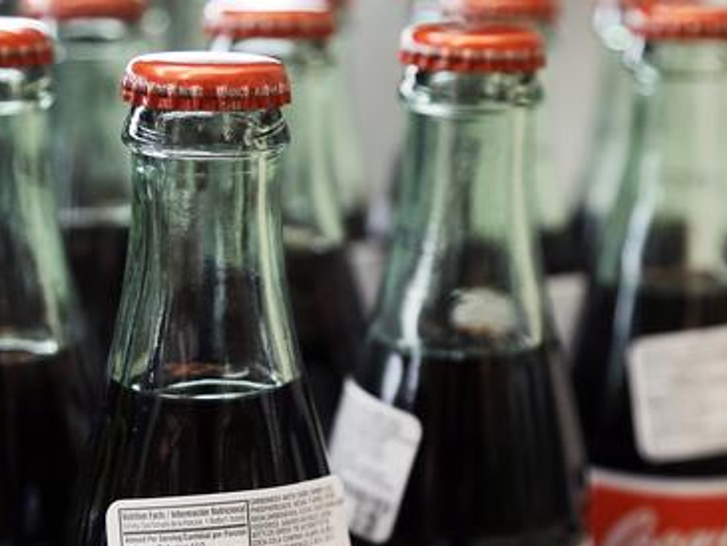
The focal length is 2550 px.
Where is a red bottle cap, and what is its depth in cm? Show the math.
Location: (206, 82)
Edges: (124, 80), (289, 84)
Span in pixels = sqrt((289 - 124)**2 + (84 - 80)**2) = 165 px
True span ~ 3.2 cm
Depth = focal length * true span / span in pixels = 2550 * 3.2 / 165 = 49.5 cm
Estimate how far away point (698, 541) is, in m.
0.648
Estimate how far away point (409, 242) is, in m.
0.593
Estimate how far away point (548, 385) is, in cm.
59.6
